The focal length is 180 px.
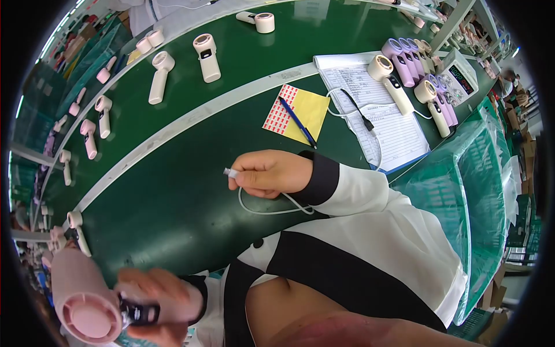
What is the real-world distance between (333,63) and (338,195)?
335mm

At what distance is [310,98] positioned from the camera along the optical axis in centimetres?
35.2

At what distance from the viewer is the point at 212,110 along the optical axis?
0.355m

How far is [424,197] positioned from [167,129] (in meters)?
0.713

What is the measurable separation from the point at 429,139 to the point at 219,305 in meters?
0.597

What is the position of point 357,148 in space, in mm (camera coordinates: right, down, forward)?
(166, -56, 335)

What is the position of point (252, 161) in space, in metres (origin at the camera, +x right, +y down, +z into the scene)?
(-0.031, -0.019, 0.224)

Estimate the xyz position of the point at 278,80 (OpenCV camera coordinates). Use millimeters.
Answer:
(4, -216, 363)

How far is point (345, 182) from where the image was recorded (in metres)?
0.242

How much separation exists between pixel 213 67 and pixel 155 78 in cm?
18.1

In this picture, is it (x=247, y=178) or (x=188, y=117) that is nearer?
(x=247, y=178)

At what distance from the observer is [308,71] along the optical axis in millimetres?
370

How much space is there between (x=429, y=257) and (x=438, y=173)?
377 millimetres

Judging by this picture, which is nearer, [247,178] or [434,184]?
[247,178]

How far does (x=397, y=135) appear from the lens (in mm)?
336

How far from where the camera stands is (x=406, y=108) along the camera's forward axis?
0.331 m

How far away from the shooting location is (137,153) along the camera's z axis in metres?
0.339

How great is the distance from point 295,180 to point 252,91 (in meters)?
0.252

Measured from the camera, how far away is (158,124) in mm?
395

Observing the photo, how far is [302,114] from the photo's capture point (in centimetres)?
34.8
